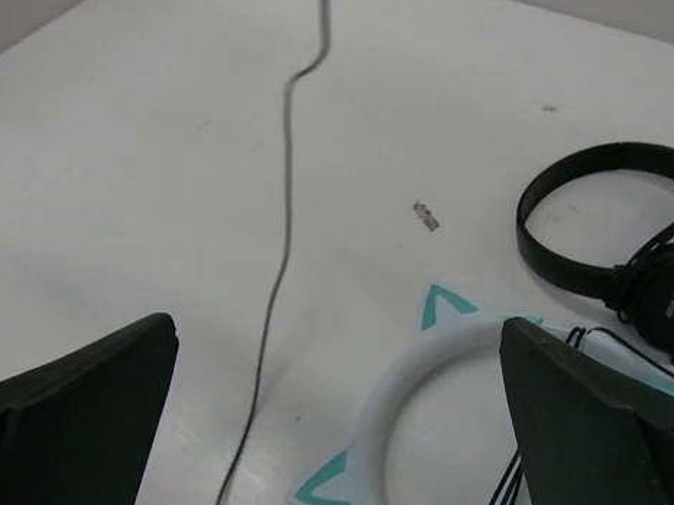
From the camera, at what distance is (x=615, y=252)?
0.408m

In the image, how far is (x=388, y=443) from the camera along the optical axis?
341mm

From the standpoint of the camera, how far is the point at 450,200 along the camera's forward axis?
45.6 cm

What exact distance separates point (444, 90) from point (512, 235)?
0.587 feet

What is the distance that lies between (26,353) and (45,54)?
1.280 ft

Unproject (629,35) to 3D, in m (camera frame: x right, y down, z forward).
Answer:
(0.292, -0.216, 0.552)

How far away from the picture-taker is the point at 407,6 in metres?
0.623

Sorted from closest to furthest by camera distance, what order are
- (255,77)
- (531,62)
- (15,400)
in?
(15,400)
(531,62)
(255,77)

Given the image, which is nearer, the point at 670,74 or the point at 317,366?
the point at 317,366

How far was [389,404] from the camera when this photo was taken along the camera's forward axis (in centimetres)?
34.4

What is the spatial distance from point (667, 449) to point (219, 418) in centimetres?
33.6

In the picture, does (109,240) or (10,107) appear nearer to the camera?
(109,240)

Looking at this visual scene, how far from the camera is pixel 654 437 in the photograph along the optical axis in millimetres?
72

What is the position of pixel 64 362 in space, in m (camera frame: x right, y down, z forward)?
(-0.051, 0.021, 0.108)

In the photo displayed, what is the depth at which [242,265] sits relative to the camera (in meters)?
0.442

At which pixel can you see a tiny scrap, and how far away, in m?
[427, 216], 0.449 m

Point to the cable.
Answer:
[288, 203]

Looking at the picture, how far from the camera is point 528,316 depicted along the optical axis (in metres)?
0.387

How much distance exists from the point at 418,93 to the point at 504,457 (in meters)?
0.342
